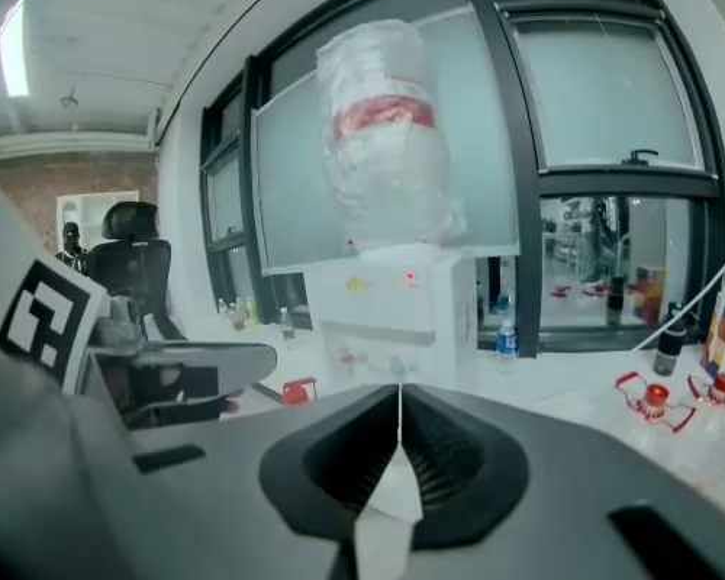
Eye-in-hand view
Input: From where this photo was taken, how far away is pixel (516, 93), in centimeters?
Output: 48.3 cm
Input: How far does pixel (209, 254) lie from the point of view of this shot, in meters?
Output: 2.004 m
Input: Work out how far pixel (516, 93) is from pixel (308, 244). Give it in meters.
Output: 1.256 m
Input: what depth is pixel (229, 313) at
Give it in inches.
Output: 60.8 in
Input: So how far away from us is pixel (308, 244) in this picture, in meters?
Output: 1.304 m
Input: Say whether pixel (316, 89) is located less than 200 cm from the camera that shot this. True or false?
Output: true
